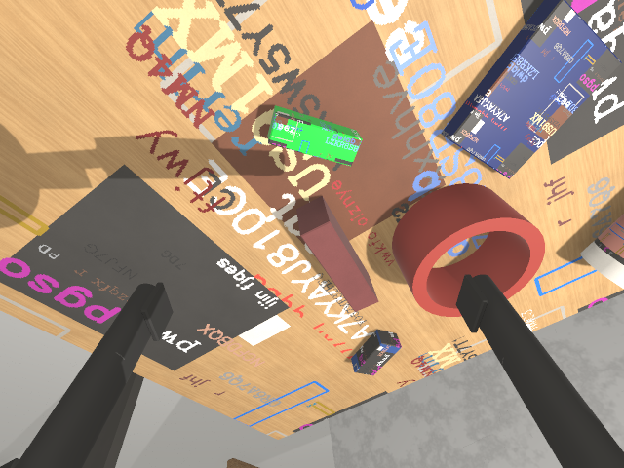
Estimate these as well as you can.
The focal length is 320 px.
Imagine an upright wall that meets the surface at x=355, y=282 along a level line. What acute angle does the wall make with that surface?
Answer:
90 deg
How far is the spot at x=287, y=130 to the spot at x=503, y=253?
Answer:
20 cm
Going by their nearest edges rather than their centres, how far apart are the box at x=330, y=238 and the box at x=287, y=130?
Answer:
3 cm
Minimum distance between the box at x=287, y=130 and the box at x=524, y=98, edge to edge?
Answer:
6 cm
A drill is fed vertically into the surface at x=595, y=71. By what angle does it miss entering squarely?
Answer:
0 deg
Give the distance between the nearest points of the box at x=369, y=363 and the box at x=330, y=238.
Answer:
8 cm
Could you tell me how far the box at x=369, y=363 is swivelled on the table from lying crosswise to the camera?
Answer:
64 deg
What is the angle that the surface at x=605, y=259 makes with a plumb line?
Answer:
2 deg
